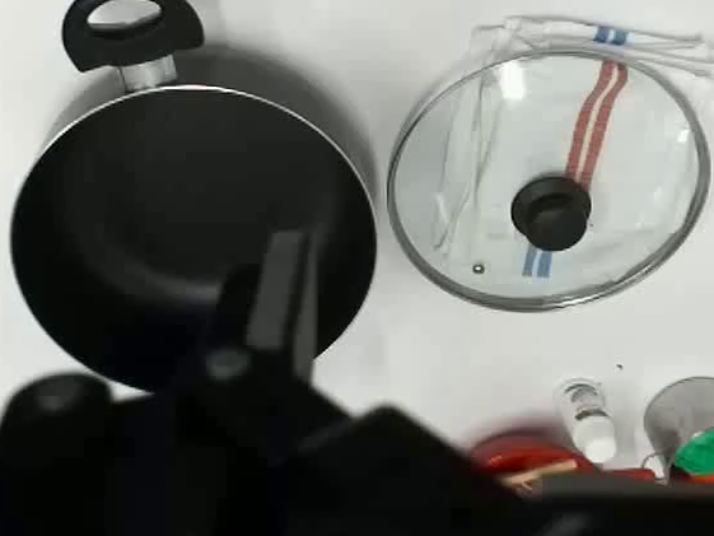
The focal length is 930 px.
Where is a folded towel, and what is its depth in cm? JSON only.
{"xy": [511, 38], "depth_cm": 69.2}
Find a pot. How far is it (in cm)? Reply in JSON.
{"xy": [175, 187], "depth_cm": 72.5}
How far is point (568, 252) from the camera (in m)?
0.77
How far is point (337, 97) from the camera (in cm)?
70.3
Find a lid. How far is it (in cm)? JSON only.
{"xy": [593, 124], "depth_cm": 71.2}
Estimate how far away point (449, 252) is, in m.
0.77
